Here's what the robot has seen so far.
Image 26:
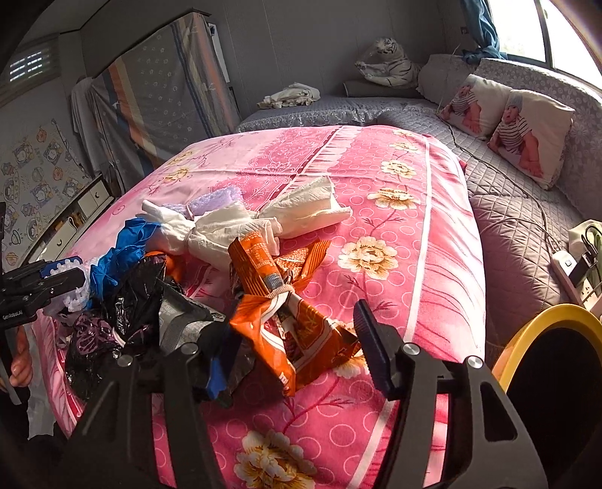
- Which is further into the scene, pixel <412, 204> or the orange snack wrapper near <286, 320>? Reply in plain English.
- Given pixel <412, 204> and the orange snack wrapper near <286, 320>, the farther one from the lens is pixel <412, 204>.
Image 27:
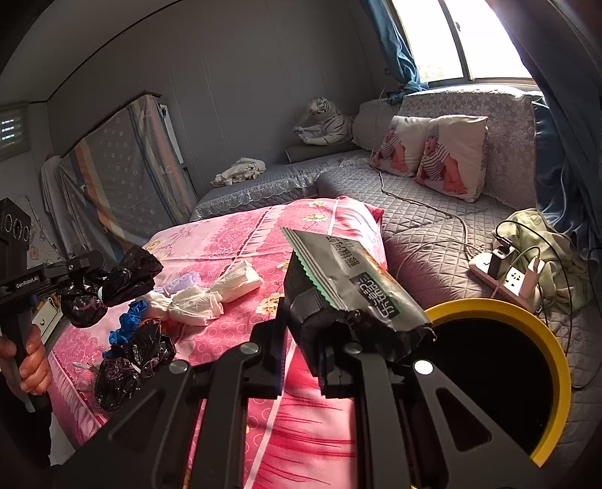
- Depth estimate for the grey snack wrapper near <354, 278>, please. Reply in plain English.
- The camera sees the grey snack wrapper near <354, 278> at a depth of 9.1 cm.
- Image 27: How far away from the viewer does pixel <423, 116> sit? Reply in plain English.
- Pixel <423, 116> appears at a camera distance of 109.5 cm.
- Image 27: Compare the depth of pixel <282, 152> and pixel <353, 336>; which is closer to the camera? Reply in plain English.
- Depth-wise, of pixel <282, 152> and pixel <353, 336>, the nearer is pixel <353, 336>.
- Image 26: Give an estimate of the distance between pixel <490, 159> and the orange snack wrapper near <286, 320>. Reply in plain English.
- Between pixel <490, 159> and the orange snack wrapper near <286, 320>, the distance is 89.5 cm.
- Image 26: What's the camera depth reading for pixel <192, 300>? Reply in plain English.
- Measured from the camera, pixel <192, 300> is 12.6 cm away.
